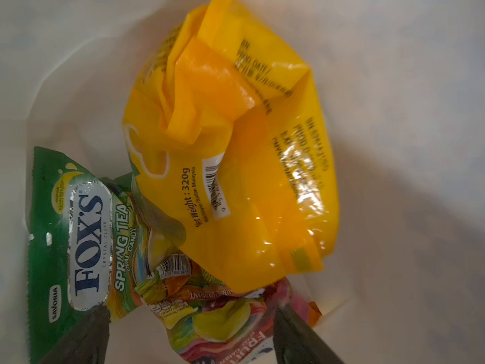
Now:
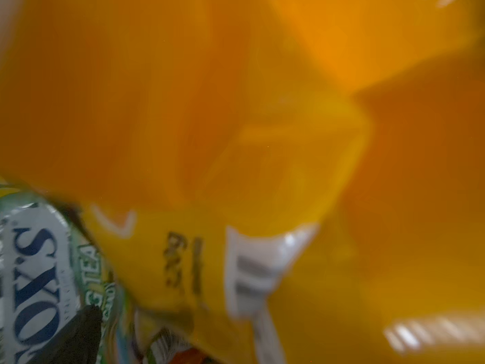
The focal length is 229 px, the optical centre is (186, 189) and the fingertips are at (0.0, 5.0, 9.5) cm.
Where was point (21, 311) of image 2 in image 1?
[80, 244]
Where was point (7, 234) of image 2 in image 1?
[76, 197]
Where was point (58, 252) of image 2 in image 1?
[103, 210]
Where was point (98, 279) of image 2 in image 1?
[126, 226]
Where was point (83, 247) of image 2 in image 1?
[119, 205]
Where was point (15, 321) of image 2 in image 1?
[76, 250]
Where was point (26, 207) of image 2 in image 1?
[87, 182]
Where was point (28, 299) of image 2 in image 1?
[84, 237]
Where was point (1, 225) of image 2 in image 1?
[73, 192]
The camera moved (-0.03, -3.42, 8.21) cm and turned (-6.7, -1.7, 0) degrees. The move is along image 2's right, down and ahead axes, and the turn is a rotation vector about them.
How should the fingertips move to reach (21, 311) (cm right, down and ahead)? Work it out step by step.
In image 1: (80, 244)
Lens distortion: small
Without the rotation = (80, 244) rotated by (6.7, 1.7, 0) degrees = (90, 216)
Shift in y = 216 - 311 = -95 px
Pixels from centre = 216 - 189 = 27 px
Depth = (focal length * move down - pixels from centre * move ahead) / shift = (229 * (-3.42) - 27 * 8.21) / (-95) = (-783.18 - 221.67) / (-95) = -1004.85 / (-95) = 10.6 cm
Right of the camera: about -7.7 cm
Down from the camera: about 5.4 cm
From the fingertips = (right, down, depth) - fingertips = (-7.7, 5.4, 10.6) - (0.0, 5.0, 9.5) = (-7.7, 0.4, 1.1) cm
Between the fingers? no
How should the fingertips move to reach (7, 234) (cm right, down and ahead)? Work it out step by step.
In image 1: (76, 197)
Lens distortion: small
Without the rotation = (76, 197) rotated by (6.7, 1.7, 0) degrees = (84, 170)
Shift in x = 84 - 7 = 77 px
Pixels from centre = 84 - 186 = -102 px
Depth = (focal length * move right - pixels from centre * move ahead) / shift = (229 * (-0.03) - (-102) * 8.21) / 77 = (-6.87 - (-837.42)) / 77 = 830.55 / 77 = 10.8 cm
Right of the camera = (x - centre x) * depth / focal length = (7 - 186) * 10.8 / 229 = -8.4 cm
Down from the camera = (y - centre y) * depth / focal length = (234 - 189) * 10.8 / 229 = 2.1 cm
From the fingertips = (right, down, depth) - fingertips = (-8.4, 2.1, 10.8) - (0.0, 5.0, 9.5) = (-8.4, -2.9, 1.3) cm
Between the fingers? no
